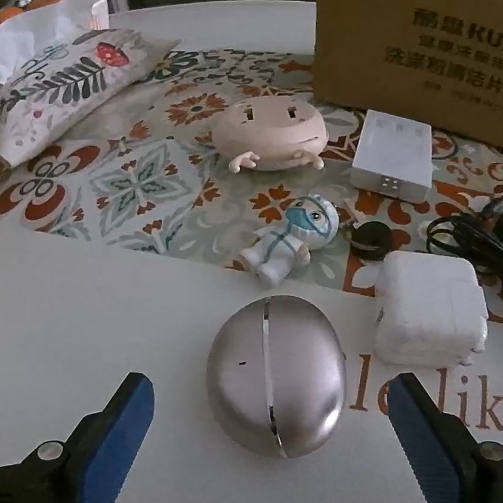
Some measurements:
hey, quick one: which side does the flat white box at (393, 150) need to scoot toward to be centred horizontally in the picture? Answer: left
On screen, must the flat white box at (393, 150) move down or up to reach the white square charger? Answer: down
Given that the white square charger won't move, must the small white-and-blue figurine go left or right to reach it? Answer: right
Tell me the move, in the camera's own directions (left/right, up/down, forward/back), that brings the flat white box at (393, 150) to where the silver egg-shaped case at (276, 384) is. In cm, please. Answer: 7.5 to the left, then 11.6 down, then 8.8 back
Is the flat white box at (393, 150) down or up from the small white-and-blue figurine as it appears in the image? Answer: up
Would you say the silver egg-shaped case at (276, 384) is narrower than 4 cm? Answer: no
